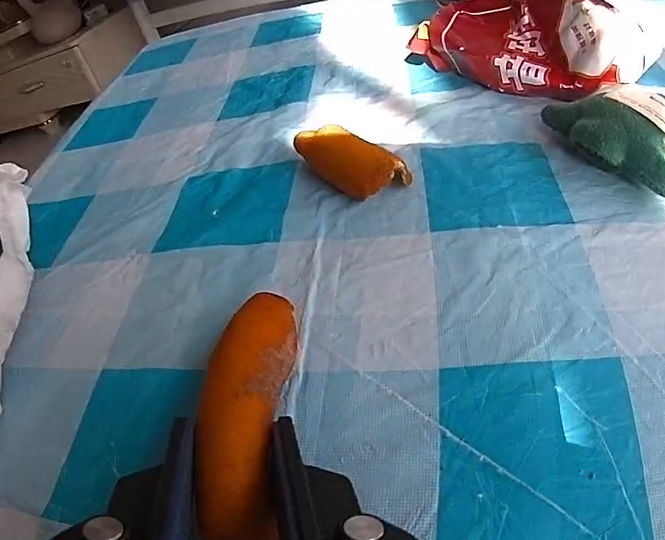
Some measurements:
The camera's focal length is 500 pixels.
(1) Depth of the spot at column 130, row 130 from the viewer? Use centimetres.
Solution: Approximately 29.2 cm
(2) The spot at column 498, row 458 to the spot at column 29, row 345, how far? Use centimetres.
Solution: Approximately 17.2 cm
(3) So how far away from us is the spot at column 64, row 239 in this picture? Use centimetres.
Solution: Approximately 21.9 cm
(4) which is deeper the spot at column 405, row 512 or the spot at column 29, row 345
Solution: The spot at column 29, row 345
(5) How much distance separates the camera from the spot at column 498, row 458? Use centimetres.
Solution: Approximately 11.4 cm
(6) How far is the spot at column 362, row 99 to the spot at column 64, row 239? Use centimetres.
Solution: Approximately 17.0 cm
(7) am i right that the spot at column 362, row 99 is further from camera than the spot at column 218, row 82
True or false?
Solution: False
